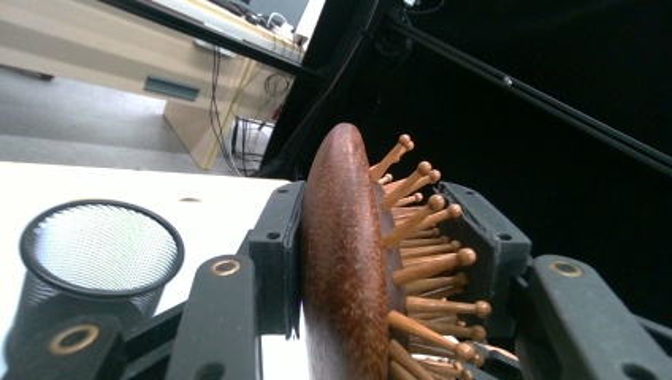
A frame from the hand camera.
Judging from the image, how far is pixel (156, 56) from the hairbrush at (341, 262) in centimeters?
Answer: I'd say 149.6 centimeters.
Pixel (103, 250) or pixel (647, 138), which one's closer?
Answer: Closer: pixel (103, 250)
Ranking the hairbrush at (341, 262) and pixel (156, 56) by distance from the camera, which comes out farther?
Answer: I think pixel (156, 56).
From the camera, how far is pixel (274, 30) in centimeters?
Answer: That's 164.6 centimeters.
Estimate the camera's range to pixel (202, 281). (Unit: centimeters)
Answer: It's 6.7 centimeters away.
